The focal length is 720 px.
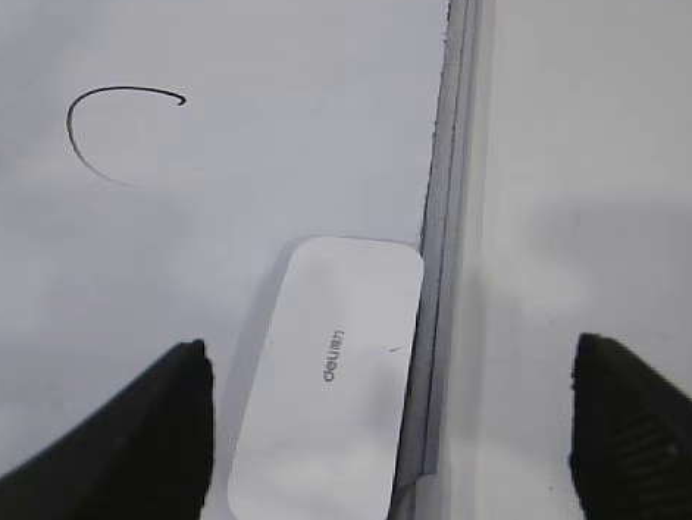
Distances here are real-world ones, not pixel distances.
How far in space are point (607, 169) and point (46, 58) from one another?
1.153ft

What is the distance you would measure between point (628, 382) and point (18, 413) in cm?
30.5

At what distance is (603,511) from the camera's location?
0.103m

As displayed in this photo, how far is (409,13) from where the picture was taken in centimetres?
46.2

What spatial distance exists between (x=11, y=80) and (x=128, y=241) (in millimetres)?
160

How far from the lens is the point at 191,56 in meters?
0.459

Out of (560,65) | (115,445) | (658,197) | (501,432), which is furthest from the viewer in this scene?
(560,65)

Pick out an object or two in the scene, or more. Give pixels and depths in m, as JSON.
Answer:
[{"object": "white eraser", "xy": [328, 388], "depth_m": 0.290}]

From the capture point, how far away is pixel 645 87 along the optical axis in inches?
16.12

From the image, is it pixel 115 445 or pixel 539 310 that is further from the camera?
pixel 539 310

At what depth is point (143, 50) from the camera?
1.528 feet

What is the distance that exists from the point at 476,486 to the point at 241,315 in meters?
0.134

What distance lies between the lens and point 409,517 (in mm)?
284

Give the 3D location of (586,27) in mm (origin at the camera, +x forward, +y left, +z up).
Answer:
(443, -152, 147)

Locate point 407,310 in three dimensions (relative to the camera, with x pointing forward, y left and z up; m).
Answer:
(0.307, -0.026, -0.022)

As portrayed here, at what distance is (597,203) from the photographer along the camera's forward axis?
1.212 ft

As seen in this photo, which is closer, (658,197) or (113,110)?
(658,197)

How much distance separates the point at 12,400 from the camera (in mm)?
339
